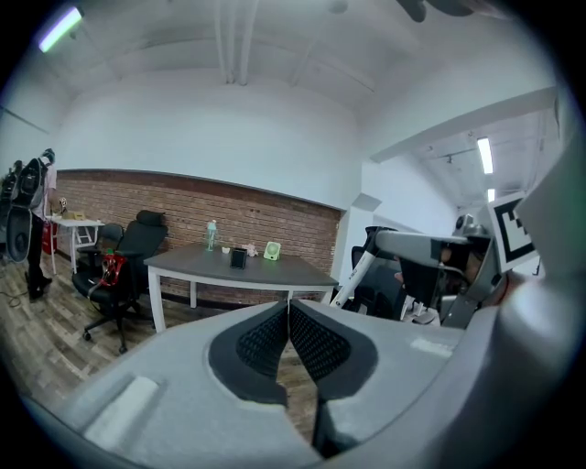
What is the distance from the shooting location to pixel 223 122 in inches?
47.87

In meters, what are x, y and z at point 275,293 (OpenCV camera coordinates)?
(-0.221, 0.758, 1.633)

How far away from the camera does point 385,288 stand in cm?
76.8

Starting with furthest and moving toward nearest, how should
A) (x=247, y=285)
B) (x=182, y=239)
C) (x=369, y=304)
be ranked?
1. (x=182, y=239)
2. (x=369, y=304)
3. (x=247, y=285)

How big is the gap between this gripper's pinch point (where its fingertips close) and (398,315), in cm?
94.6

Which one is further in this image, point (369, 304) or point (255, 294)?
point (255, 294)

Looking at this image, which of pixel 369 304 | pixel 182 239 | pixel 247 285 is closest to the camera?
pixel 247 285

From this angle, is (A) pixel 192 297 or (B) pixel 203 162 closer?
(B) pixel 203 162

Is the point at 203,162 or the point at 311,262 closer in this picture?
the point at 203,162

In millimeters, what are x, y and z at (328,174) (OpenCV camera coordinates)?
(440, -728, 1615)

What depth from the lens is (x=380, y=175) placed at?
5.296 feet

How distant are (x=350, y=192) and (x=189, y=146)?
1980 millimetres

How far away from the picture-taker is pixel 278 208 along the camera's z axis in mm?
1597

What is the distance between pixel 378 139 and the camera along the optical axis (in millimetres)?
1460

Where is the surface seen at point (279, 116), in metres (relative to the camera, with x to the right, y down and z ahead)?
(-0.161, -1.428, 1.399)

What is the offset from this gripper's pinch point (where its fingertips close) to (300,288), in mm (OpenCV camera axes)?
(42, 296, 727)

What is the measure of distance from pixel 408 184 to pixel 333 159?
1776 mm

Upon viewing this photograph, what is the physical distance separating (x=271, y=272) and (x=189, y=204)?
1.22m

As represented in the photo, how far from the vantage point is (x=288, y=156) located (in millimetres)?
1460

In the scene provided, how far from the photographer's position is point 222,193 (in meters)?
1.40

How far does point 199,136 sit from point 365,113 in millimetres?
2411

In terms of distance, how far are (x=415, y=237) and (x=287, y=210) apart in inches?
60.86

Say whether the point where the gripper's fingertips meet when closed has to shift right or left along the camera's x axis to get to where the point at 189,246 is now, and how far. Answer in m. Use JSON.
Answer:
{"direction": "left", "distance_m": 0.953}

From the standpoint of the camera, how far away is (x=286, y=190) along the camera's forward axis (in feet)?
4.82

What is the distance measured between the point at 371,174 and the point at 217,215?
192.6cm

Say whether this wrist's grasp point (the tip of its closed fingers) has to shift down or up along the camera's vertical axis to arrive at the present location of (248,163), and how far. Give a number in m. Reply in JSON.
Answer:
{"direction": "up", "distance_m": 0.790}

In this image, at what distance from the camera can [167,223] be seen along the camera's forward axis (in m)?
1.23
